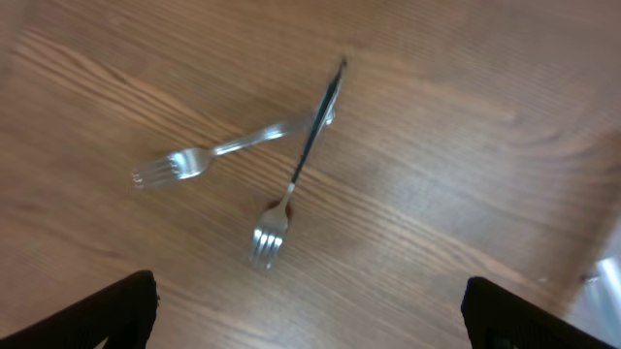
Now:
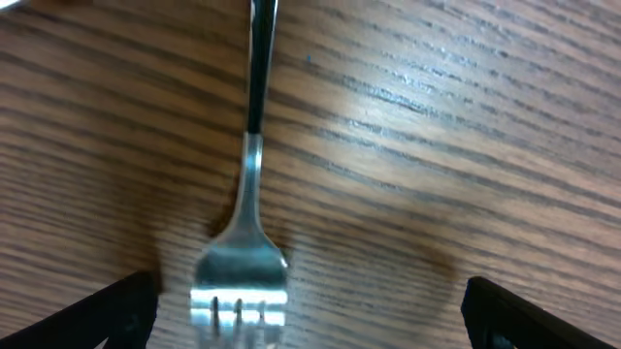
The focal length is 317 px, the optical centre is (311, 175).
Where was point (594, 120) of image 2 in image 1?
[408, 197]
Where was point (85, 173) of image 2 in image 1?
[251, 190]
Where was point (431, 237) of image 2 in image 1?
[354, 229]
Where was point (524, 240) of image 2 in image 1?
[387, 236]
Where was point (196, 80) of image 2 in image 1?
[289, 169]
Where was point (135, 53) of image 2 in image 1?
[274, 159]
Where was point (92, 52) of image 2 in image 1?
[263, 157]
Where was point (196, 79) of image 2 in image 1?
[289, 168]
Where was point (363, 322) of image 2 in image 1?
[328, 259]
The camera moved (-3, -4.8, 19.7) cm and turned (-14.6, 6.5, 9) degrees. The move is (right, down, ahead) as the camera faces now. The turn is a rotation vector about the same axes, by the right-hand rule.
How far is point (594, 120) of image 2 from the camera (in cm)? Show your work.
Same point in image 1: (408, 197)
Lens distortion: small
Corrected for the turn = (408, 197) rotated by (14.6, -6.5, -9) degrees = (367, 104)
Parallax in x = 367 - 594 = -227 px
Pixels from centre = 367 - 311 = 56 px
Depth = (focal length * move right - pixels from centre * move ahead) / parallax = (317 * (-3) - 56 * 19.7) / (-227) = (-951 - 1103.2) / (-227) = -2054.2 / (-227) = 9.0 cm
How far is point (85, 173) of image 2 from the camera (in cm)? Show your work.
Same point in image 1: (251, 190)
Lens distortion: small
Corrected for the turn = (251, 190) rotated by (14.6, -6.5, -9) degrees = (208, 120)
Parallax in x = 208 - 85 = 123 px
Pixels from centre = 208 - 311 = -103 px
Depth = (focal length * move right - pixels from centre * move ahead) / parallax = (317 * (-3) - (-103) * 19.7) / 123 = (-951 - (-2029.1)) / 123 = 1078.1 / 123 = 8.8 cm
